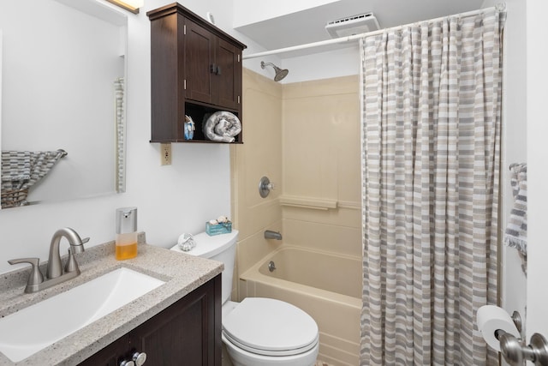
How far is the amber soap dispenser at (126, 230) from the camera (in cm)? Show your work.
Endpoints: (125, 207), (126, 259)
Real size ≈ 21.9 cm
Size in pixels = √((126 - 125)² + (259 - 207)²) = 52 px
Focal length ≈ 280 px
Distance = focal length × real size / size in pixels = 280 × 21.9 / 52 = 117.9 cm
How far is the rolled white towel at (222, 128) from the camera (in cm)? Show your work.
Endpoints: (202, 127), (241, 127)
Real size ≈ 21.3 cm
Size in pixels = 241 - 202 = 39 px
Distance = focal length × real size / size in pixels = 280 × 21.3 / 39 = 152.9 cm
